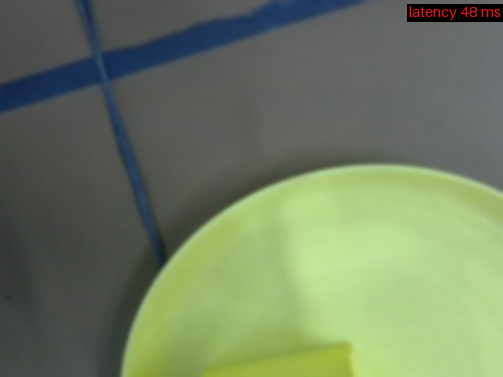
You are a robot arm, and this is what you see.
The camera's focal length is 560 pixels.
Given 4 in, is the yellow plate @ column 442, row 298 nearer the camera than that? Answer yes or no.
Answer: no
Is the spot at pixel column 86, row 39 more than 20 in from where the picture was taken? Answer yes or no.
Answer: no
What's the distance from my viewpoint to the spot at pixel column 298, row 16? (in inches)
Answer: approx. 8.3 in
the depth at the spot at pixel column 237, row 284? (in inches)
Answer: approx. 8.7 in
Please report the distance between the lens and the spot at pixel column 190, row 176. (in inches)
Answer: approx. 8.9 in
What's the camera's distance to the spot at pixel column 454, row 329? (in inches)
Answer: approx. 8.4 in
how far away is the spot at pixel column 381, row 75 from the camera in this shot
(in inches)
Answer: approx. 8.4 in
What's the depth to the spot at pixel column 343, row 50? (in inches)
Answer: approx. 8.4 in
